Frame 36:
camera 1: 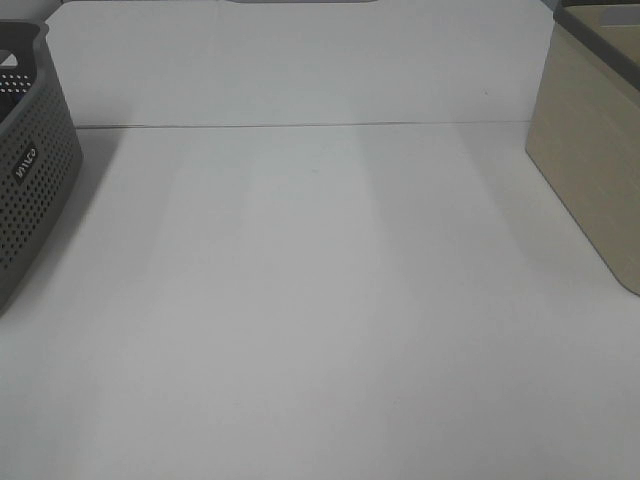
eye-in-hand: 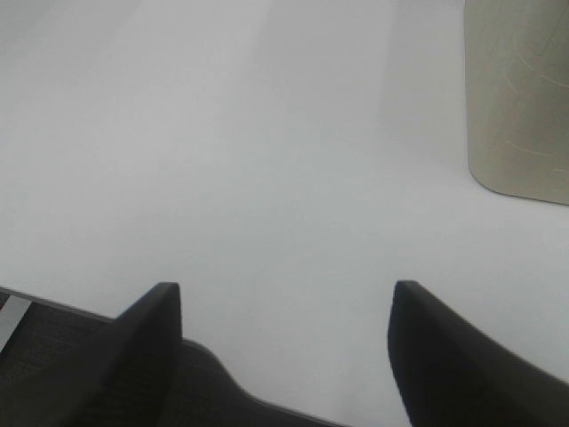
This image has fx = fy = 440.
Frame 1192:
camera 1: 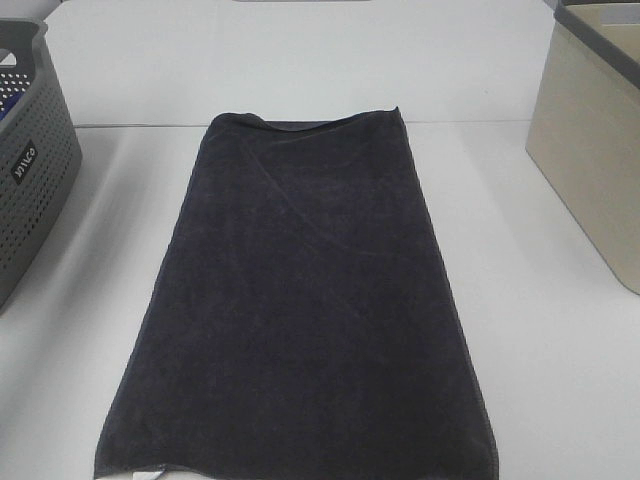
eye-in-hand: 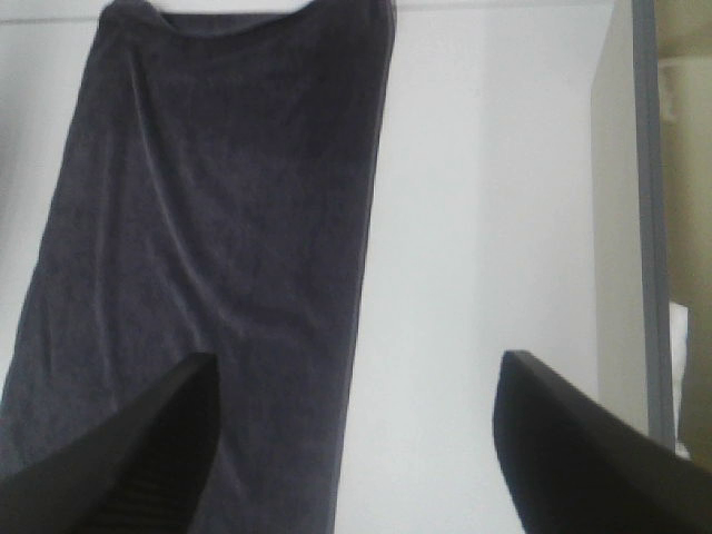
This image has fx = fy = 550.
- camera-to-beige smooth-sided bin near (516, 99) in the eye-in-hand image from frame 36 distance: 0.31 m
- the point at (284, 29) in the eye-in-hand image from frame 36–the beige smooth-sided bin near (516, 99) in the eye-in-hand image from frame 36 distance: 0.28 m
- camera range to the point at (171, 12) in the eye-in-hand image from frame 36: 0.51 m
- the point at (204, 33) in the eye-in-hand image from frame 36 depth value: 0.49 m
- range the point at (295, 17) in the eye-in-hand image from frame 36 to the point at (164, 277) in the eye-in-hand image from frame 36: 0.34 m
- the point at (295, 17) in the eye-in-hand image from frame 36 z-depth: 0.51 m
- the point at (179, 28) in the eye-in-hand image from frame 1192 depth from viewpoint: 0.54 m
